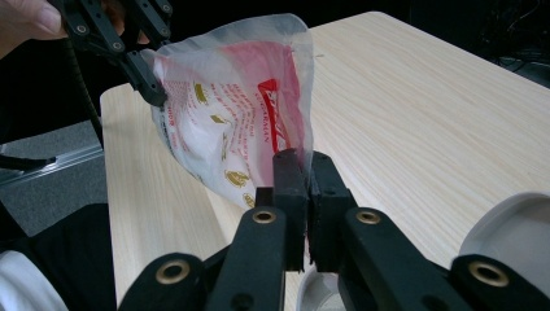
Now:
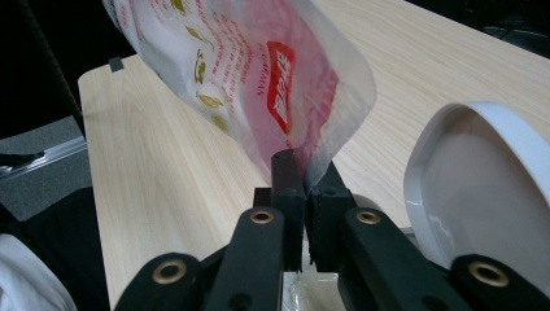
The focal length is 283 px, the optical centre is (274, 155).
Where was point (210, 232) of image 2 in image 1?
hidden
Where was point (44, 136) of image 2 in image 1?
[57, 142]
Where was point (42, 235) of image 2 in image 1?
[51, 253]
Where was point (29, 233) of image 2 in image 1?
[38, 252]
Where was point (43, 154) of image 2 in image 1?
[55, 160]
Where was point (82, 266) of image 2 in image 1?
[89, 290]
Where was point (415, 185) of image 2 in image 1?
hidden
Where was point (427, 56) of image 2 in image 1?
[454, 92]
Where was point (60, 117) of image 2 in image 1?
[73, 122]
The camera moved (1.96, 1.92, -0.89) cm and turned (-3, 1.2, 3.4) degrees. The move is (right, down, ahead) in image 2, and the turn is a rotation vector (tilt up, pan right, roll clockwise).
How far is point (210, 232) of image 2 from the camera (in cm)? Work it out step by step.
Same point in image 1: hidden, so can't triangulate
Estimated depth ≈ 27.2 cm
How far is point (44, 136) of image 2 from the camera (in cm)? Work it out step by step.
Same point in image 1: (57, 142)
Lens distortion: small
Corrected for the turn = (57, 142) rotated by (3, -1.2, -3.4) degrees = (46, 140)
Disparity in y = 140 − 136 = 4 px, too small to triangulate
Estimated depth ≈ 131.0 cm
